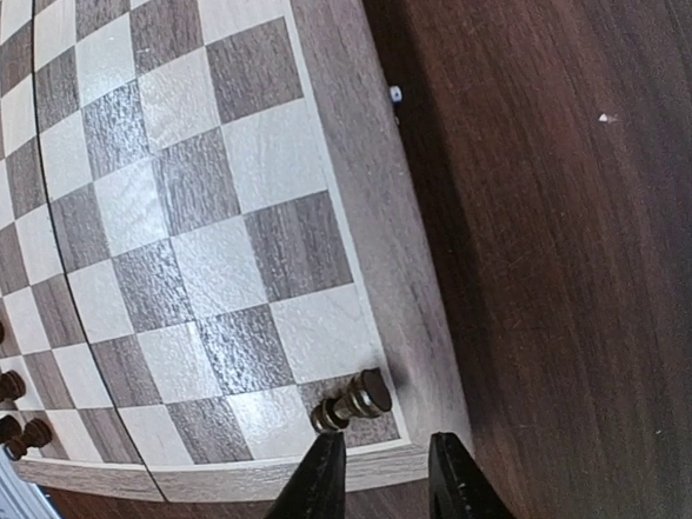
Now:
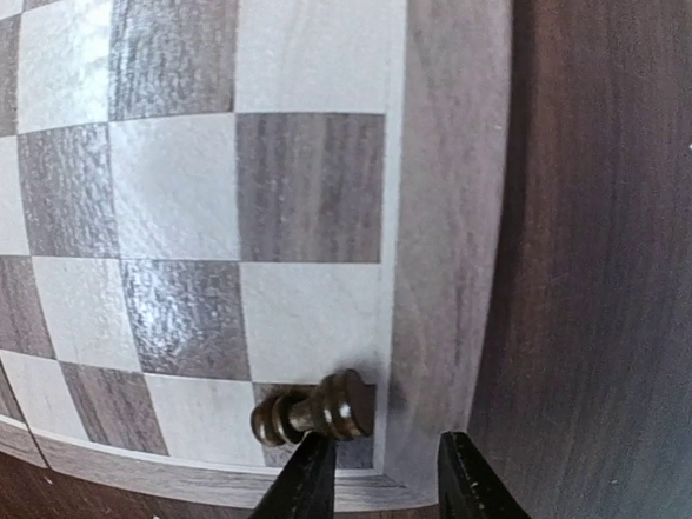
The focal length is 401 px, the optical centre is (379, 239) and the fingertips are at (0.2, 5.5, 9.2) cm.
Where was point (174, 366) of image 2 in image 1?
[244, 386]
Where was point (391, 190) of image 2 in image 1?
[345, 234]
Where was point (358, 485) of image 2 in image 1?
[395, 456]
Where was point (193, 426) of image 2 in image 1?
[266, 430]
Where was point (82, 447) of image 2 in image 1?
[190, 471]
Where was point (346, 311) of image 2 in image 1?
[342, 319]
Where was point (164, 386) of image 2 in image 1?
[240, 402]
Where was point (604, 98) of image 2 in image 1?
[502, 114]
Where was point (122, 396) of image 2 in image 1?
[213, 418]
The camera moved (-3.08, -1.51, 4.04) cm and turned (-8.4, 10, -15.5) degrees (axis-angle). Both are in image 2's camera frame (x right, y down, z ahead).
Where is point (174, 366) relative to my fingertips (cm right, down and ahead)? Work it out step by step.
Match in image 1: (244, 386)
Lens distortion: noticeable, but triangulation still works here
Corrected for the turn = (244, 386) rotated by (8.4, -10, 15.5) degrees = (138, 280)
Parallax in y = 280 - 366 = -86 px
Pixels from centre = 280 - 239 = 41 px
Depth = (focal length * move down - pixels from centre * move ahead) / parallax = (401 * (-1.51) - 41 * 4.04) / (-86) = (-605.51 - 165.64) / (-86) = -771.15 / (-86) = 9.0 cm
Right of the camera: about -5.3 cm
Down from the camera: about 3.3 cm
From the fingertips = (right, down, depth) - fingertips = (-5.3, 3.3, 9.0) - (0.2, 5.5, 9.2) = (-5.5, -2.2, -0.2) cm
Would the fingertips close on that exact spot? no
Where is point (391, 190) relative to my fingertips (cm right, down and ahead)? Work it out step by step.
Match in image 1: (345, 234)
Lens distortion: small
Corrected for the turn = (345, 234) rotated by (8.4, -10, 15.5) degrees = (283, 155)
Parallax in x = 283 - 391 = -108 px
Pixels from centre = 283 - 379 = -96 px
Depth = (focal length * move right - pixels from centre * move ahead) / parallax = (401 * (-3.08) - (-96) * 4.04) / (-108) = (-1235.08 - (-387.84)) / (-108) = -847.24 / (-108) = 7.8 cm
Right of the camera = (x - centre x) * depth / focal length = (391 - 379) * 7.8 / 401 = 0.2 cm
Down from the camera = (y - centre y) * depth / focal length = (190 - 239) * 7.8 / 401 = -1.0 cm
From the fingertips = (right, down, depth) - fingertips = (0.2, -1.0, 7.8) - (0.2, 5.5, 9.2) = (0.0, -6.5, -1.4) cm
Would the fingertips close on that exact spot? no
